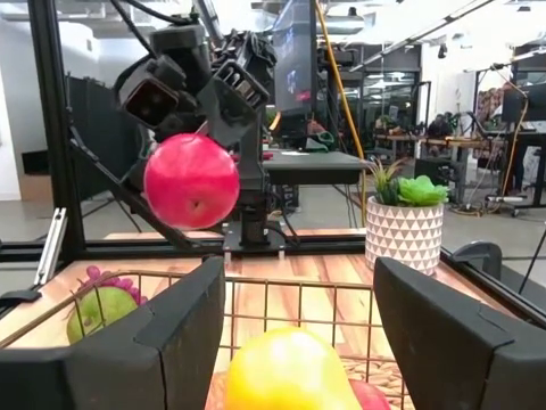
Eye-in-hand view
Q1. Estimate how far from the lens the spot at column 379, row 139 is.
A1. 5.29 meters.

Q2. Estimate how far from the lens the spot at column 19, row 92 is.
A2. 4.28 meters.

Q3. Estimate how far from the lens the spot at column 290, row 180 is.
A3. 1.05 meters.

